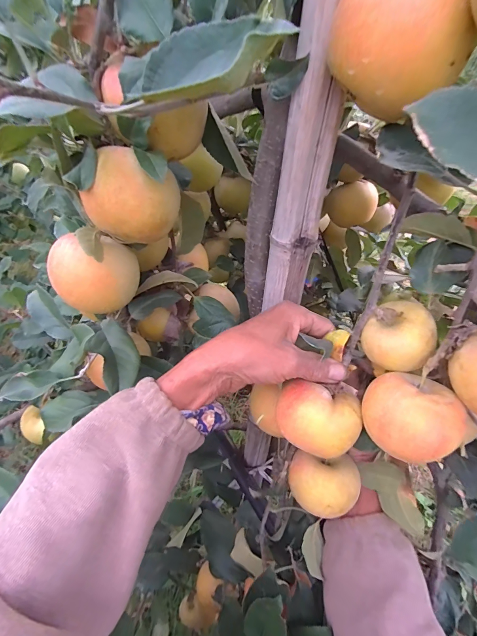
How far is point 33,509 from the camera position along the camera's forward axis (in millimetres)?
205

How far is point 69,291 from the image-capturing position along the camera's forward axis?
10.02 inches

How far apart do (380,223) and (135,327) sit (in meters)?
0.537

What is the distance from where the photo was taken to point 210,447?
395 mm

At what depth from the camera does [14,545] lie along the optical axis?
0.649ft

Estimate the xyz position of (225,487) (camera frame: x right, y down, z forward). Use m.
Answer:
(-0.026, 0.345, 0.643)

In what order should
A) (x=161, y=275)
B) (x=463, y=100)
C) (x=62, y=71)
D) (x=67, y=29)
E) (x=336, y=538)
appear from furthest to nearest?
(x=336, y=538) → (x=161, y=275) → (x=67, y=29) → (x=62, y=71) → (x=463, y=100)

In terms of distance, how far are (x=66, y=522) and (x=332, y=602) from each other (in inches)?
10.88

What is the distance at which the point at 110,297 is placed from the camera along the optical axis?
275 millimetres

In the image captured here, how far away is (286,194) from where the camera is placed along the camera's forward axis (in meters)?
0.256

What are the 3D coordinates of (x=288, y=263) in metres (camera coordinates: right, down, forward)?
(0.046, -0.050, 0.292)

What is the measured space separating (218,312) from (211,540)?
0.868 ft

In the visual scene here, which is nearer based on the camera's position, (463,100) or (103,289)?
(463,100)

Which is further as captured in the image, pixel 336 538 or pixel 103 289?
pixel 336 538

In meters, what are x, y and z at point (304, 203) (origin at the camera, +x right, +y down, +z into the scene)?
(0.055, -0.095, 0.260)

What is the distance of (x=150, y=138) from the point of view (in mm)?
223

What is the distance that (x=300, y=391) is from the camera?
0.265 m

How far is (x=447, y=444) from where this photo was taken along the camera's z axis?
21.9 cm

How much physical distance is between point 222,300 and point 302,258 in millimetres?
143

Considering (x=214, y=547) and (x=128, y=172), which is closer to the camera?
(x=128, y=172)

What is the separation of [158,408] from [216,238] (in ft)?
1.178

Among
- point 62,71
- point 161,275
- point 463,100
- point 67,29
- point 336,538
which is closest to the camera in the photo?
point 463,100
